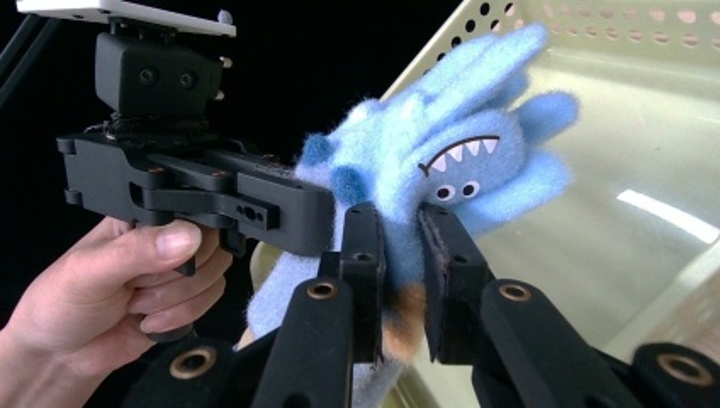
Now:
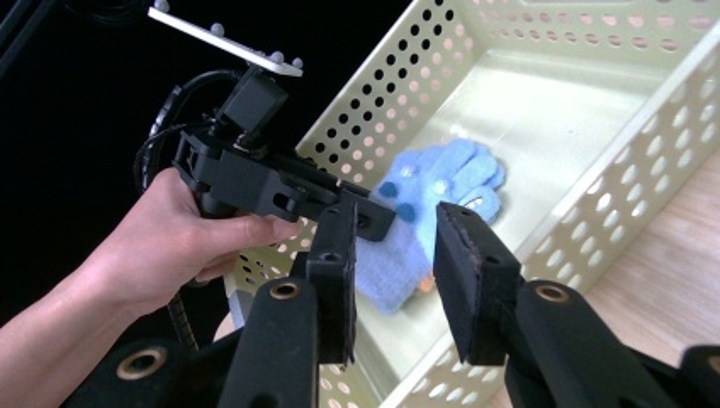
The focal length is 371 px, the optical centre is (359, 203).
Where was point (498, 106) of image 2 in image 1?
hidden
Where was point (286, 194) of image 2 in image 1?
moved
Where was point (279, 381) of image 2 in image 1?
on the gripper
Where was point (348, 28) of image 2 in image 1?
[379, 17]
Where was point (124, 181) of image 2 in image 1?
hidden
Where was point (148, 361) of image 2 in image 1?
on the gripper
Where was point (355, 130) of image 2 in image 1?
hidden
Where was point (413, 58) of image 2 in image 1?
hidden
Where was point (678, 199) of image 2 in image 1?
out of view
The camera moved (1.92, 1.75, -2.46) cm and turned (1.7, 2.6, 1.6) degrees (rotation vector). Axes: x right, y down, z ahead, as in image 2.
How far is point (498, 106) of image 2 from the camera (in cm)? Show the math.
Match in image 1: hidden, so can't triangulate
Depth by eye ~ 28.8 cm
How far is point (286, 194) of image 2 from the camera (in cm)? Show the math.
Match in image 1: it moved, so can't triangulate
Depth by eye ~ 21.1 cm
